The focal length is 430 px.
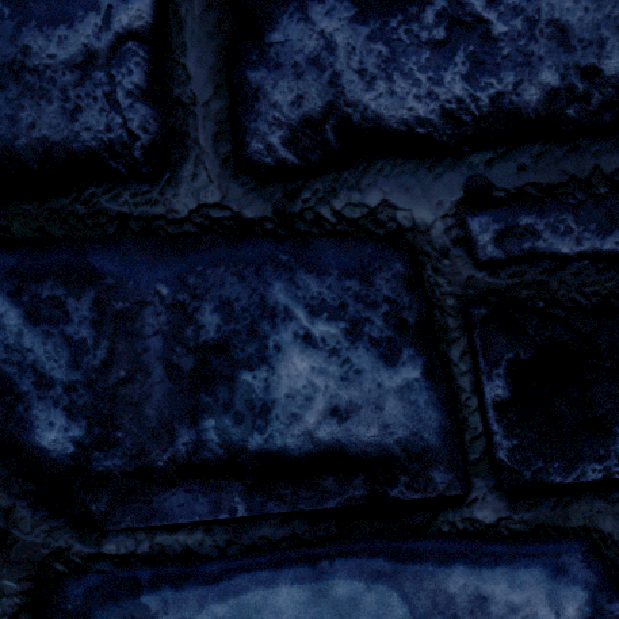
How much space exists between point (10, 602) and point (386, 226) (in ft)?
3.10

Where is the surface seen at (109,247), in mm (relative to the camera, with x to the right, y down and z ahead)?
(-346, -110, 728)

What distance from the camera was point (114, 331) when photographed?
0.75 m

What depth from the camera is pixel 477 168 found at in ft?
2.42

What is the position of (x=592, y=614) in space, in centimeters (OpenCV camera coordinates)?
(51, 55, 85)

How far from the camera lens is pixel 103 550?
80 centimetres

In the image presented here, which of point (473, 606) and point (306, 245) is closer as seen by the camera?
point (306, 245)

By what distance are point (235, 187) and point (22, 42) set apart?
0.43 meters

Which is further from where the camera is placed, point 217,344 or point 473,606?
point 473,606

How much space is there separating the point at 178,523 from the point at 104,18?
0.88 meters

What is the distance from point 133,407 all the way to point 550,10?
99cm

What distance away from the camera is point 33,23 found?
0.68 m

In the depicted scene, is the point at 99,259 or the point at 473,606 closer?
the point at 99,259

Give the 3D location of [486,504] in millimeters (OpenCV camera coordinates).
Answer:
(314, 343, 812)

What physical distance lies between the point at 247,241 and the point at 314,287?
5.6 inches

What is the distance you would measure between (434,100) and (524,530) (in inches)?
30.5

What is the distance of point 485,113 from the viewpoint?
72 cm

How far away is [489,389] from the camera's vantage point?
0.79 meters

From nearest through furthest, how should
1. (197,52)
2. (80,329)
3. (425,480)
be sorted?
1. (197,52)
2. (80,329)
3. (425,480)

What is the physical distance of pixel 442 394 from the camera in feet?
2.57

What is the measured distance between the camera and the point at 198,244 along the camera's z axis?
2.41ft

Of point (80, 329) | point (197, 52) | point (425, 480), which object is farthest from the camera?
point (425, 480)

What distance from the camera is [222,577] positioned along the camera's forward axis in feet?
2.66
